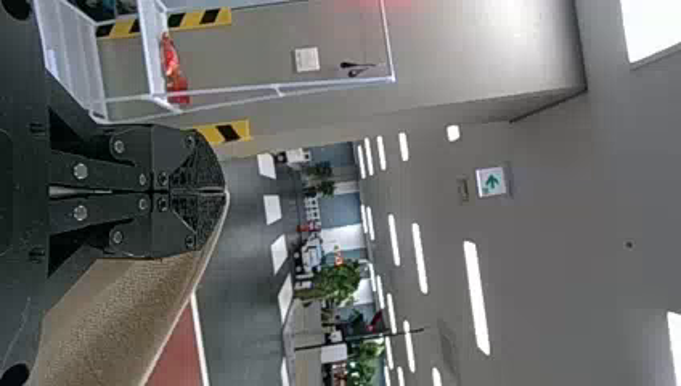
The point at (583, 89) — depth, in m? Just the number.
1.951
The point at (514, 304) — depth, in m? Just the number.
3.106
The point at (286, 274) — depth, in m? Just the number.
7.647
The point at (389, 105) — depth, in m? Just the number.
1.880
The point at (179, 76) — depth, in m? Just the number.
1.683
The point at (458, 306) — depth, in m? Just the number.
4.636
